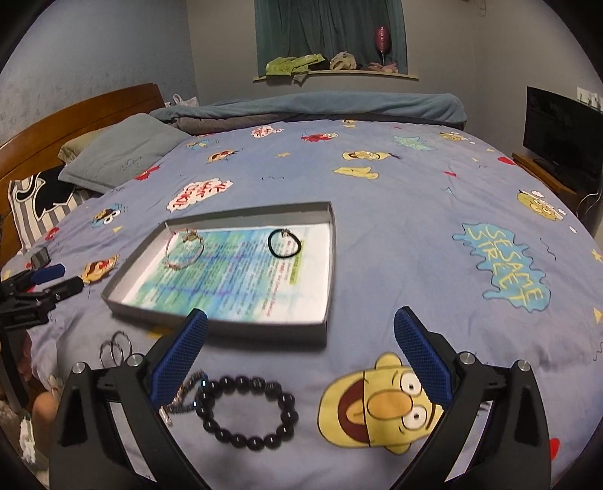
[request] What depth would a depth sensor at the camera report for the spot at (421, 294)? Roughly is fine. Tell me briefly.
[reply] Seen from the camera, the spot at (421, 294) lies at a depth of 0.21 metres.
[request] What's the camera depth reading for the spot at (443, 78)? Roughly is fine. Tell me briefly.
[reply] Relative to the camera, the spot at (443, 78) sits at a depth of 1.48 metres.
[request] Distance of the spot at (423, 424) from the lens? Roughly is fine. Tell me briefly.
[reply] From the viewpoint of this photo, the spot at (423, 424) is 0.12 metres away.
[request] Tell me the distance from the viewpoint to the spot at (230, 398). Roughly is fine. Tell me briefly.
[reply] From the viewpoint of this photo, the spot at (230, 398) is 0.17 metres away.
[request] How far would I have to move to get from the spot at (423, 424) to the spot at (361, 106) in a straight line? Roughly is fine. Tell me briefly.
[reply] The spot at (423, 424) and the spot at (361, 106) are 1.23 metres apart.
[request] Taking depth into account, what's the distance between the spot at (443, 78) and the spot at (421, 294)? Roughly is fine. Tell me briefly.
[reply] A string stretched from the spot at (443, 78) to the spot at (421, 294) would measure 2.49 metres.
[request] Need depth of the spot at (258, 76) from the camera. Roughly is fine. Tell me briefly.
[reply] From the viewpoint of this photo, the spot at (258, 76) is 1.82 metres away.
